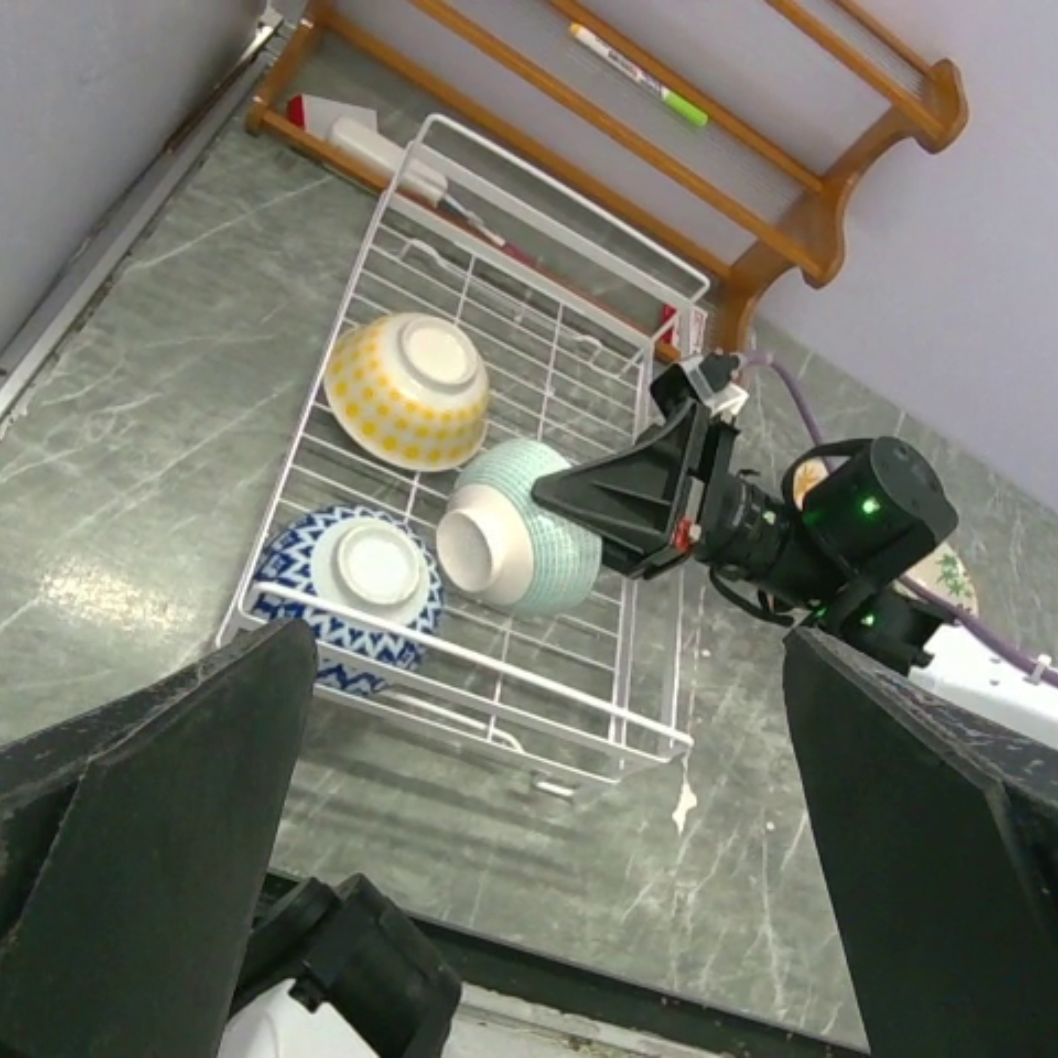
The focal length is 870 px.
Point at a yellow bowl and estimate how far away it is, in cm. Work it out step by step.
Location: (406, 375)
Endpoints: (325, 392), (488, 392)
Apparent span = 488 − 325 = 163 px
Physical span ≈ 10.8 cm
Distance = focal length × physical span / apparent span = 870 × 10.8 / 163 = 57.6 cm
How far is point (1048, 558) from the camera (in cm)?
108.5
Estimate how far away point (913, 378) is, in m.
1.02
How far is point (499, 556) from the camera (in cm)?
48.8
